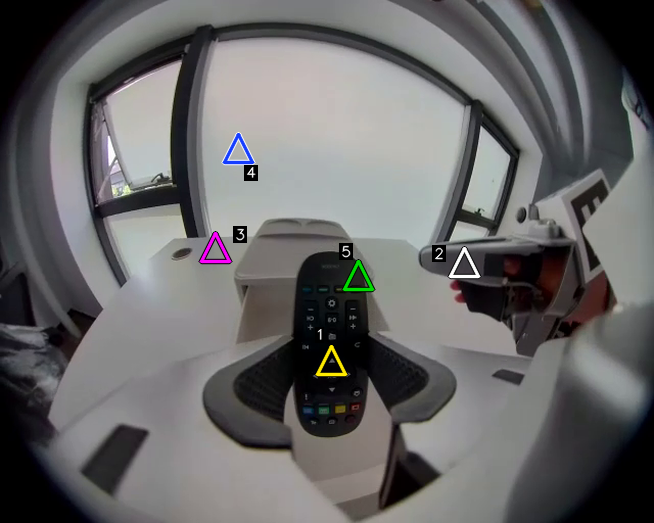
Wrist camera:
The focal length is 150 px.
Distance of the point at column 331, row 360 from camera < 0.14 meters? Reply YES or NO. YES.
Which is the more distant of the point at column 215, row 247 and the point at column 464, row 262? The point at column 215, row 247.
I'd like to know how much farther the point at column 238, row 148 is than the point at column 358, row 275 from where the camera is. 0.477 meters.
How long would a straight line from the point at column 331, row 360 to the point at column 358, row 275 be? 0.057 meters.
